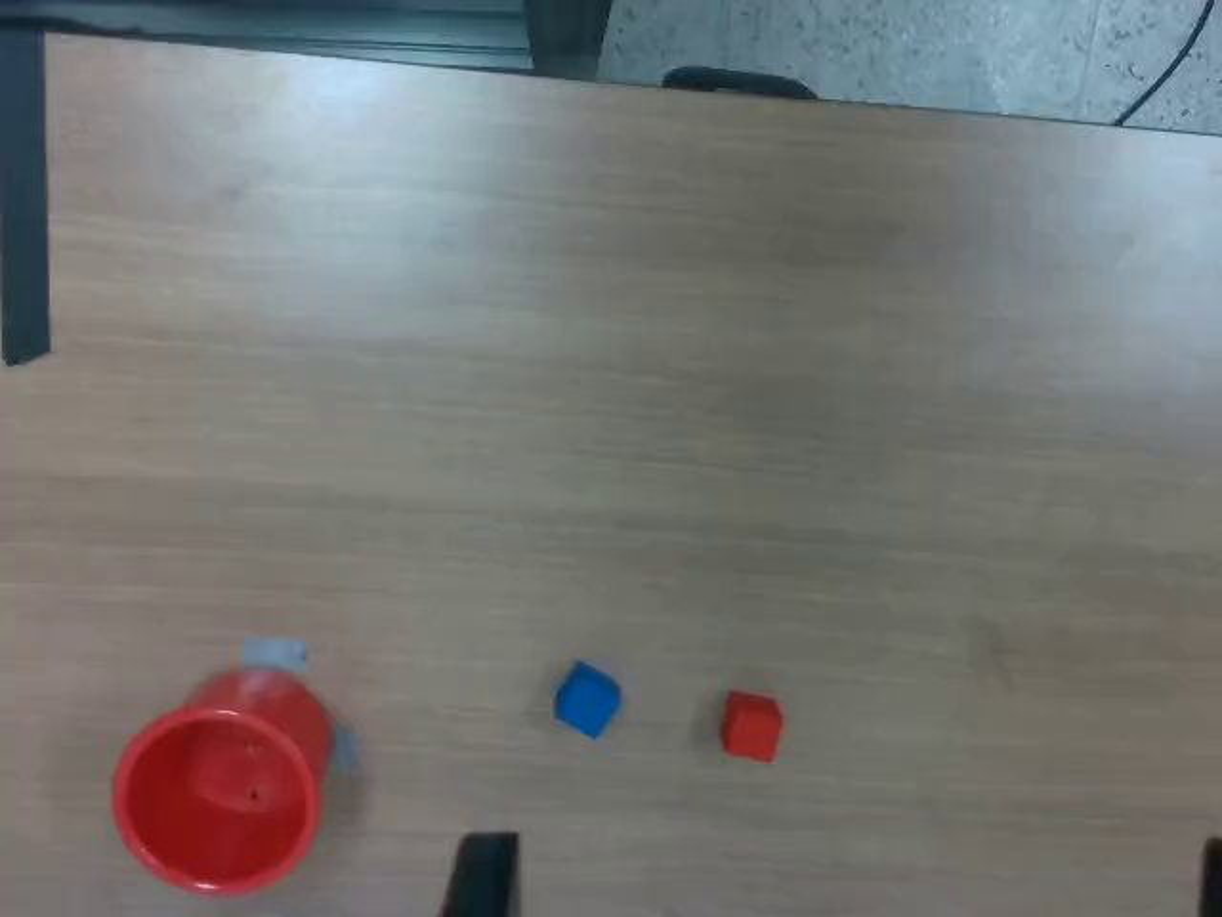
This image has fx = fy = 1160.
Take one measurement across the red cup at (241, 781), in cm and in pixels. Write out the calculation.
Physical size ≈ 9.2 cm
Edge pixels: (182, 705), (300, 857)
Apparent size = √((300 − 182)² + (857 − 705)²) = 192 px
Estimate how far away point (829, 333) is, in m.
0.59
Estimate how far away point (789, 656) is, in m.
0.62
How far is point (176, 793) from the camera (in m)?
0.60
